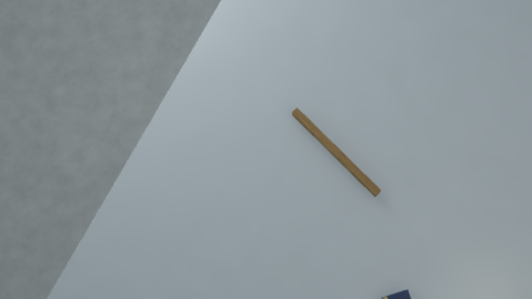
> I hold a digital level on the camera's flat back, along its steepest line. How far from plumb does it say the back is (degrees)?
72
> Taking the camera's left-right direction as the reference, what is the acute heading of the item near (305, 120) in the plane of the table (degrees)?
48
